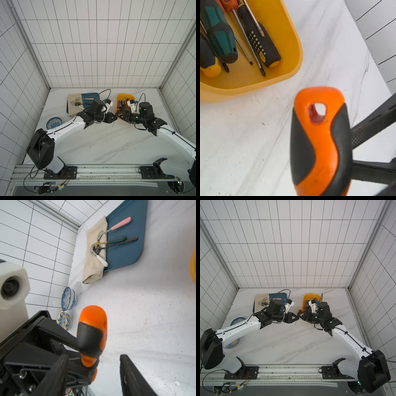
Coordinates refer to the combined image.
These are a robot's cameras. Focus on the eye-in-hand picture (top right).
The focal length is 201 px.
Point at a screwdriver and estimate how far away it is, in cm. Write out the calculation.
Position in the image: (321, 166)
Endpoints: (295, 189), (348, 189)
Span in the image = 348 - 295 = 53 px
Actual span ≈ 1.9 cm
Depth = focal length * actual span / span in the image = 201 * 1.9 / 53 = 7.2 cm
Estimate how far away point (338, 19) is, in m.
0.484
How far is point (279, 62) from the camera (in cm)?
30.6
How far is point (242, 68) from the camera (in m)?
0.285
